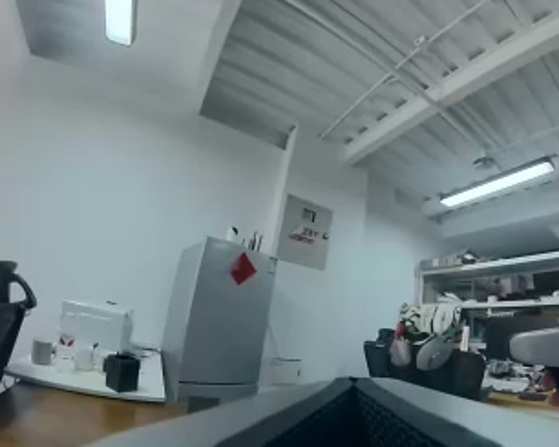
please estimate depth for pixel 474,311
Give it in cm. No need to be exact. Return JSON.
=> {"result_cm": 254}
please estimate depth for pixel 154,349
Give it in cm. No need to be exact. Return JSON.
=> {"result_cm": 174}
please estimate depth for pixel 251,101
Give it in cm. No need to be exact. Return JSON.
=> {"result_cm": 259}
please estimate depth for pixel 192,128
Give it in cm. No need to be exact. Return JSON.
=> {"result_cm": 249}
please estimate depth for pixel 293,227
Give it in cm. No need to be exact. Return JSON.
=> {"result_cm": 244}
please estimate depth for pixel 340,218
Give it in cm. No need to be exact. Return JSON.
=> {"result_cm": 268}
